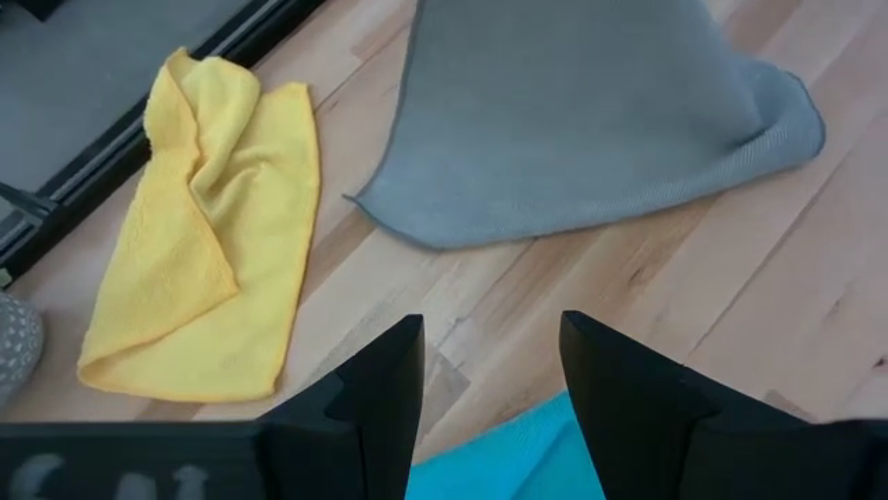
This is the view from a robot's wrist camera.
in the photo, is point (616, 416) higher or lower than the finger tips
lower
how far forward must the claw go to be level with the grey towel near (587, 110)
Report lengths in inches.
9.3
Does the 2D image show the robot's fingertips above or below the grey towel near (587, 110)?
below
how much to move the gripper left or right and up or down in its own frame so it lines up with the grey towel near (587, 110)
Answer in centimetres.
8.7 to the right, 4.3 up
